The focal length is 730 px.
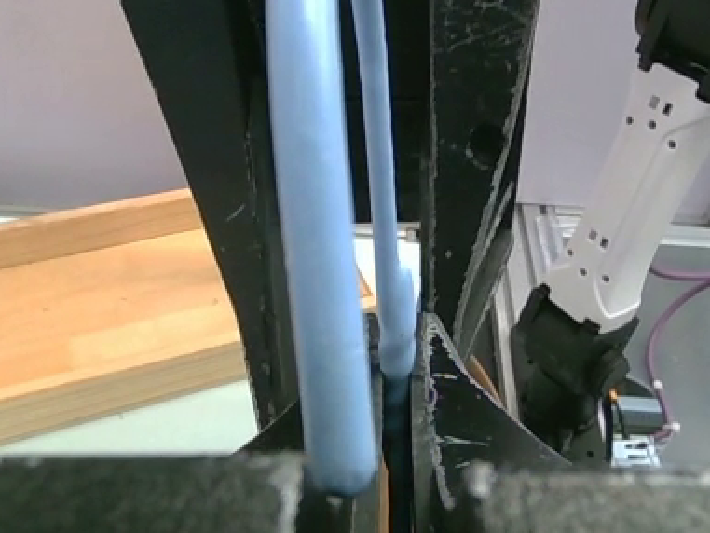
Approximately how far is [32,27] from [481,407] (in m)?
0.821

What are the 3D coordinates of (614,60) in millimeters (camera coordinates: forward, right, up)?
(763, 281, 223)

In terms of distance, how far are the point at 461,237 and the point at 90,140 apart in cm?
79.2

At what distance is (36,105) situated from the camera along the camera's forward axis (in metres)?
0.844

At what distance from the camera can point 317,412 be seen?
0.228ft

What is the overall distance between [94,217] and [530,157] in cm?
49.3

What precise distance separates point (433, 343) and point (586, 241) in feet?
1.398

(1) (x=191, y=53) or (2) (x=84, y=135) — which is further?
(2) (x=84, y=135)

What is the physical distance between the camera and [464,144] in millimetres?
155

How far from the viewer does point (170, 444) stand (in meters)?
0.635

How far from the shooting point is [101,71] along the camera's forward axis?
0.811m

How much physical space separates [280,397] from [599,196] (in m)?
0.384

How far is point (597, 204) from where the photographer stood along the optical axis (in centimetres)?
50.8

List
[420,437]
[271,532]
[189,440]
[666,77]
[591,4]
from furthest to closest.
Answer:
[591,4]
[189,440]
[666,77]
[420,437]
[271,532]

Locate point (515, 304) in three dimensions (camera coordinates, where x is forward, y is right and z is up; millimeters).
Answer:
(763, 170, -40)

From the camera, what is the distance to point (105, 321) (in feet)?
2.400

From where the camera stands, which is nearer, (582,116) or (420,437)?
(420,437)

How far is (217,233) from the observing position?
6.80 inches

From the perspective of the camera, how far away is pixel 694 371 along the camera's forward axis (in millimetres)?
705

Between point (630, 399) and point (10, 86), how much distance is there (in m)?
0.737

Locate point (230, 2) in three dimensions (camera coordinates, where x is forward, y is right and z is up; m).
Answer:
(0.148, -0.025, 0.054)

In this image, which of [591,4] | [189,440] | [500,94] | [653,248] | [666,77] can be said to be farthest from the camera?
[591,4]

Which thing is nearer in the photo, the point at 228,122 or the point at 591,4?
the point at 228,122
